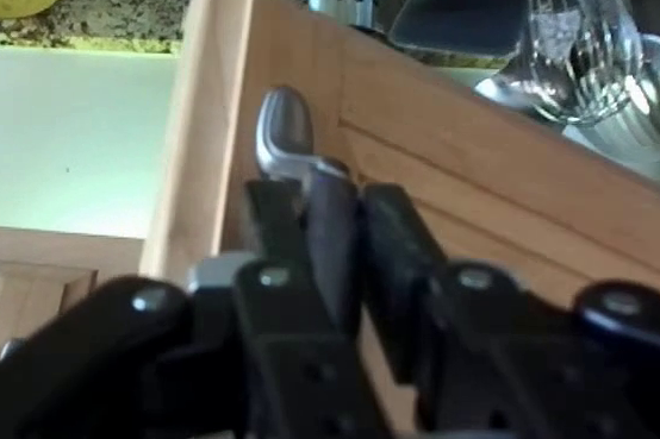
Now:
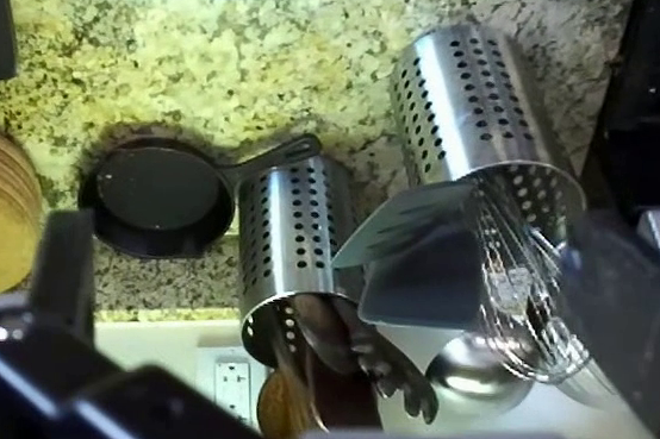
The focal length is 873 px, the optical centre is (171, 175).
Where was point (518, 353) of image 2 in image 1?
[554, 98]
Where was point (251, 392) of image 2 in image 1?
hidden
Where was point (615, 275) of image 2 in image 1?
on the gripper
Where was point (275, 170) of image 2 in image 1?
out of view
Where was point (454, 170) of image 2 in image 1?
out of view
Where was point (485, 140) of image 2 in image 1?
out of view
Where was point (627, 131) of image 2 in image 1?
out of view
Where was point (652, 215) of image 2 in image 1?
out of view
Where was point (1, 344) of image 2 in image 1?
on the gripper
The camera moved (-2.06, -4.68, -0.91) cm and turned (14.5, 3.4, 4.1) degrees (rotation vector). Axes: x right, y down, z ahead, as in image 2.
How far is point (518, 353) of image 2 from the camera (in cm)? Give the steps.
Same point in image 1: (554, 98)
Lens distortion: small
With the camera's turn undone = (554, 98) rotated by (-14.5, -3.4, -4.1) degrees = (497, 294)
Parallax in y = 294 - 353 = -59 px
Pixels from centre = 294 - 175 = 119 px
Depth = (focal length * move down - pixels from centre * move ahead) / parallax = (873 * (-4.68) - 119 * (-0.91)) / (-59) = (-4085.64 - (-108.29)) / (-59) = -3977.35 / (-59) = 67.4 cm
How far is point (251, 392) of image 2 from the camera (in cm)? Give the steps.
Same point in image 1: hidden, so can't triangulate
Estimated depth: about 81.2 cm
